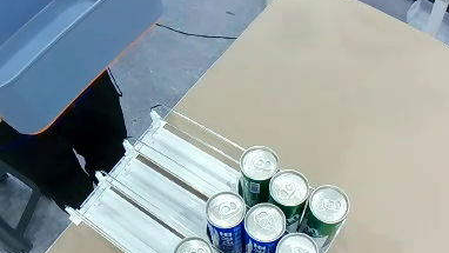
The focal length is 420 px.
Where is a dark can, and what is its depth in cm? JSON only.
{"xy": [225, 206], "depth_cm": 52.9}
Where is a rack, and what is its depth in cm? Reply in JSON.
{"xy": [143, 206], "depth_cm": 69.8}
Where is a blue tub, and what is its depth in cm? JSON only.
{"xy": [58, 18], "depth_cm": 56.5}
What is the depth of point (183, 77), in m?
2.021
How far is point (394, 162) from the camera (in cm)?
66.1
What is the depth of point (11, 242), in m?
1.602
